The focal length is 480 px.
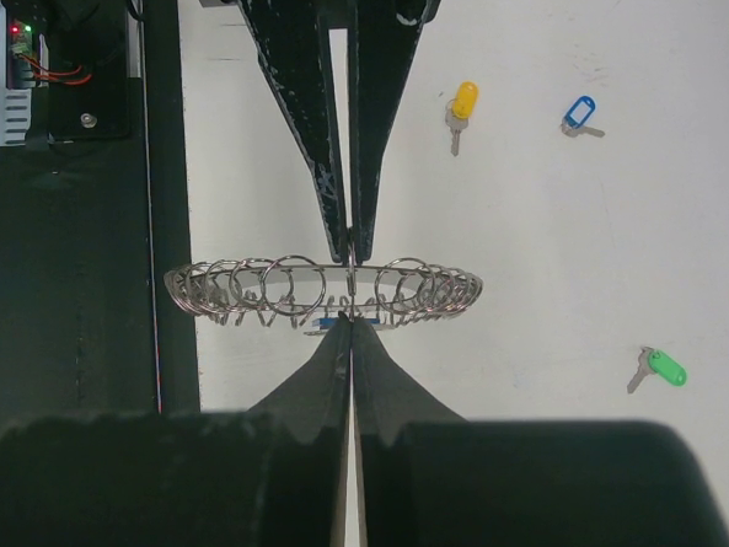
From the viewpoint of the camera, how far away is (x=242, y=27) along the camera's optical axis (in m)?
0.499

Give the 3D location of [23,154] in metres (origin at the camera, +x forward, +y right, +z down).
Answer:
(0.428, -0.311, -0.109)

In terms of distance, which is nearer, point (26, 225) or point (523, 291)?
point (26, 225)

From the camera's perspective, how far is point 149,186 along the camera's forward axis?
0.449 metres

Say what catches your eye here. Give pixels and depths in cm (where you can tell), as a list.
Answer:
- pale blue key (579, 112): 54.8 cm
- keyring (268, 291)
- yellow key (459, 105): 51.5 cm
- green key (659, 368): 50.2 cm

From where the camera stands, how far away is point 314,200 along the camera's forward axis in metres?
0.475

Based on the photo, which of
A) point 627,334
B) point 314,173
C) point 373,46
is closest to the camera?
point 373,46

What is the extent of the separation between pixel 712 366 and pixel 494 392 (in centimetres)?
25.5

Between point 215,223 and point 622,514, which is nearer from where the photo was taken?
point 622,514

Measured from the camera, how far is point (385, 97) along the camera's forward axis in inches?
4.88

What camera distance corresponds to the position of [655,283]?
0.528m

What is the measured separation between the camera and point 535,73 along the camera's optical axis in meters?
0.555

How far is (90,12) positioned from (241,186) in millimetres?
183

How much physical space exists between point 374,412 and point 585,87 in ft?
1.962

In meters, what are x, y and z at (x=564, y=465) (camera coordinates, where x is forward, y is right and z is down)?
(0.032, 0.013, 0.013)

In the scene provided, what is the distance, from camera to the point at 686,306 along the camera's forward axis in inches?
20.86

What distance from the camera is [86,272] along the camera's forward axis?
419 mm

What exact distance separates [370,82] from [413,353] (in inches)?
14.46
